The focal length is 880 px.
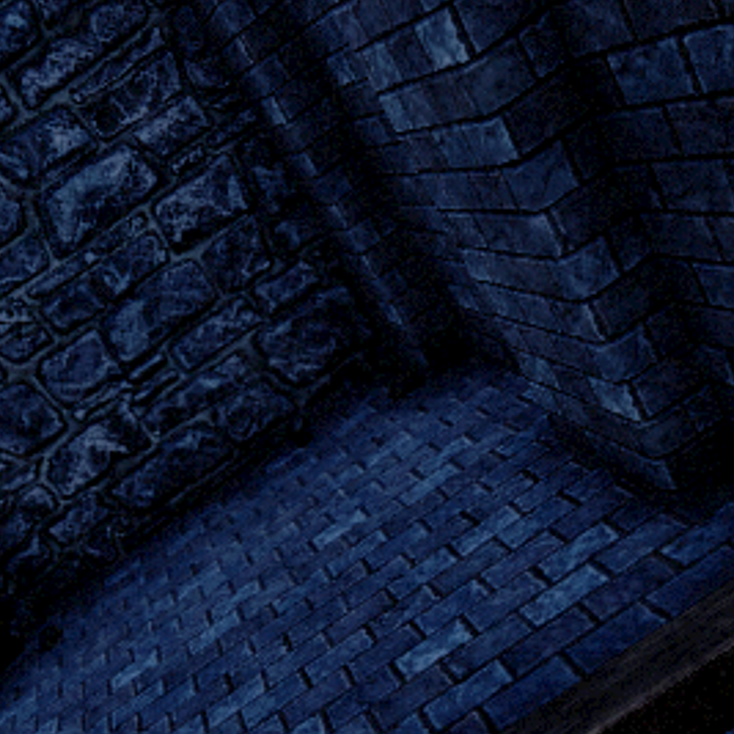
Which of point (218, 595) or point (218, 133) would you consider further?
point (218, 133)

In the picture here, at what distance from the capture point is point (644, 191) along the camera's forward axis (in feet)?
10.9

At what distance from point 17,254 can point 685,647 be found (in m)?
4.87

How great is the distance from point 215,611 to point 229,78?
11.7 feet

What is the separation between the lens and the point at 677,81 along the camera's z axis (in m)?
2.87

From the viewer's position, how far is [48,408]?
6.21 metres

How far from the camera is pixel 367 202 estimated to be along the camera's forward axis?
5982 millimetres

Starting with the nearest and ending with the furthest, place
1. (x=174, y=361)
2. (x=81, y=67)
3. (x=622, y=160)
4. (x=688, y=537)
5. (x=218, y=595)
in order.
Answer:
(x=622, y=160) < (x=688, y=537) < (x=218, y=595) < (x=81, y=67) < (x=174, y=361)

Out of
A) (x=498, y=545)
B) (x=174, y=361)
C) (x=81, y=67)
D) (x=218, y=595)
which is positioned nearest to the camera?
(x=498, y=545)

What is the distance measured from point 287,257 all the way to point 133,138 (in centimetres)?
132

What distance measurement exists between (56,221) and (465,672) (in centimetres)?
421

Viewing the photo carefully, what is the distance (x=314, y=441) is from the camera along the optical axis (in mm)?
6550

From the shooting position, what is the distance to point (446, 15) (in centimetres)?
316

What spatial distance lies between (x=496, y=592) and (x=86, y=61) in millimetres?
4324

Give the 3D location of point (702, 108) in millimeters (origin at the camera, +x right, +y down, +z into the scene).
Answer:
(918, -690, 2842)

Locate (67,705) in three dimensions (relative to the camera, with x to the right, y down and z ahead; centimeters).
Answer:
(-185, 209, 497)

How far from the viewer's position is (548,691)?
10.6ft

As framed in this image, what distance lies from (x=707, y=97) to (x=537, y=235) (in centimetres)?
80

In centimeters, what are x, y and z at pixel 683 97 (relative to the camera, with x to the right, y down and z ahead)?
(88, -73, 289)

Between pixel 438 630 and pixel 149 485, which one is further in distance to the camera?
pixel 149 485

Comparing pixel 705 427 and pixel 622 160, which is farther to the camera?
pixel 705 427

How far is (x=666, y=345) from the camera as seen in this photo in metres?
3.62

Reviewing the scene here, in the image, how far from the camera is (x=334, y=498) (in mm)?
5549
